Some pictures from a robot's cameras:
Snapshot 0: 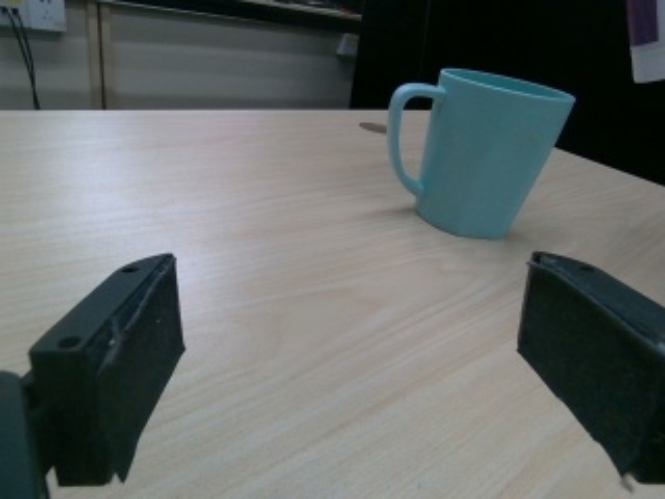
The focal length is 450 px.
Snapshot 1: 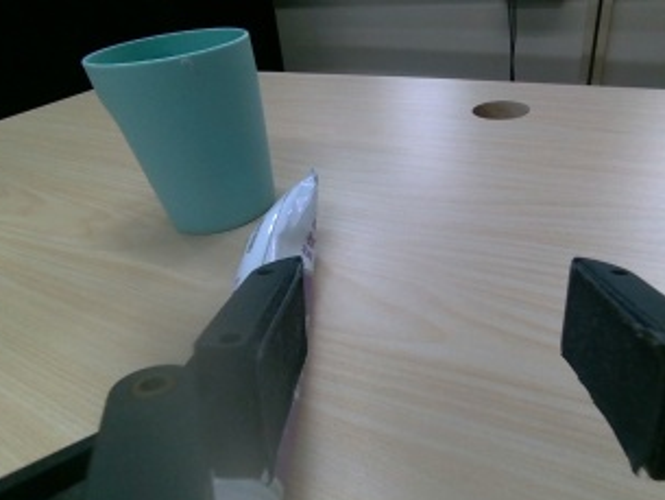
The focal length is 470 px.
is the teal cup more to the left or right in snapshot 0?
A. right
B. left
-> A
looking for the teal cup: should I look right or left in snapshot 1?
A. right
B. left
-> B
